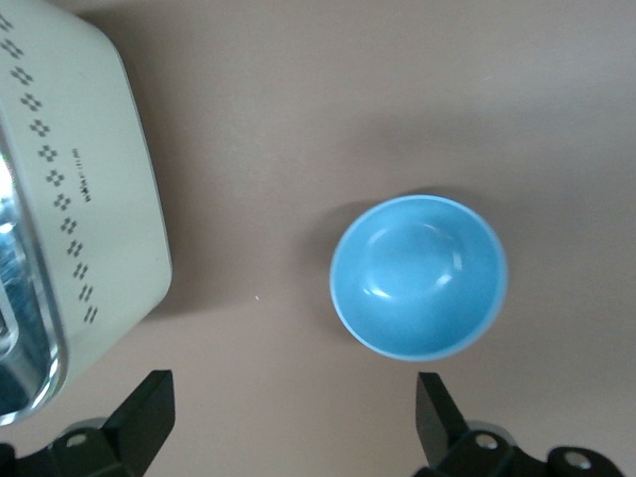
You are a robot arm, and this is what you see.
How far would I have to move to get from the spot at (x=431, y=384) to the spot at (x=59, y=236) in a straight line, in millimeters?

The spot at (x=431, y=384) and the spot at (x=59, y=236) sit about 197 millimeters from each other.

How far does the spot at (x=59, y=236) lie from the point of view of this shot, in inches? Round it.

Along the camera's viewing axis, the spot at (x=59, y=236) is 8 inches out.

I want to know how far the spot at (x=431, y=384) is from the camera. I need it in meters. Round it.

Seen from the camera, the spot at (x=431, y=384) lies at a depth of 0.13 meters.

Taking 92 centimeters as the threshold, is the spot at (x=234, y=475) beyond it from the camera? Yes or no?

No.

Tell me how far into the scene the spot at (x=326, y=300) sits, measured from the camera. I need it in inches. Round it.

The estimated depth of the spot at (x=326, y=300) from the camera is 15 inches.

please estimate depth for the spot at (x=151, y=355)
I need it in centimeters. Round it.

The distance between the lens and the spot at (x=151, y=355) is 40 centimeters.

